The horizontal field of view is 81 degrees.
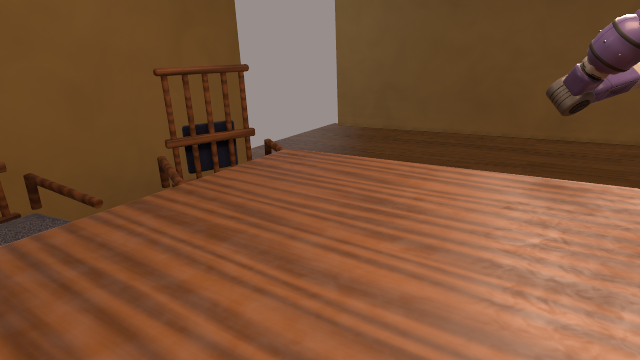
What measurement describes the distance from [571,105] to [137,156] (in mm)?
2779

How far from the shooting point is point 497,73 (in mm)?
4660

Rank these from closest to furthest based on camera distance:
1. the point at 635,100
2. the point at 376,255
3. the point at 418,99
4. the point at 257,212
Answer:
the point at 376,255 → the point at 257,212 → the point at 635,100 → the point at 418,99

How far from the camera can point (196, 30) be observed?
3.163 m

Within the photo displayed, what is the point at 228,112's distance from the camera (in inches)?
72.57

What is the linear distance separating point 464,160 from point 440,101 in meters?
1.562

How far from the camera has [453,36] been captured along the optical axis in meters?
4.817

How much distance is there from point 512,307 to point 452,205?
341mm

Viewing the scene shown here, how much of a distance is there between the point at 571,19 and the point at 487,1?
0.922 metres

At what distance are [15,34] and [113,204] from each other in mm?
1205

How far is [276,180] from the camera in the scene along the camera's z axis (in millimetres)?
1006

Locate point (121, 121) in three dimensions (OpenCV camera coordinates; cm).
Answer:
(-144.1, -42.5, 273.7)

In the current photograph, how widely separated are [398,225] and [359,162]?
0.458 m

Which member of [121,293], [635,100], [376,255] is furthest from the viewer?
[635,100]

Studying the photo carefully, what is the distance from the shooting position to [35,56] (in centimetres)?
225.2

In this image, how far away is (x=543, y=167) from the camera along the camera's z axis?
3.506 m

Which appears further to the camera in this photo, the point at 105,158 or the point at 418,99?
the point at 418,99

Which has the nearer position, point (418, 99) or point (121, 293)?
point (121, 293)

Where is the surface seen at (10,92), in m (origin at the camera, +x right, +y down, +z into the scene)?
(-1.786, -0.505, 2.175)

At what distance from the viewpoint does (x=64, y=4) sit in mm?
2341

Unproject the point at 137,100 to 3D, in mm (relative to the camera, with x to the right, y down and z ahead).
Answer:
(-1364, -594, 2817)

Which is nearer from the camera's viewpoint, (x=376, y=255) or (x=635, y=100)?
(x=376, y=255)

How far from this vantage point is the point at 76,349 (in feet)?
1.408
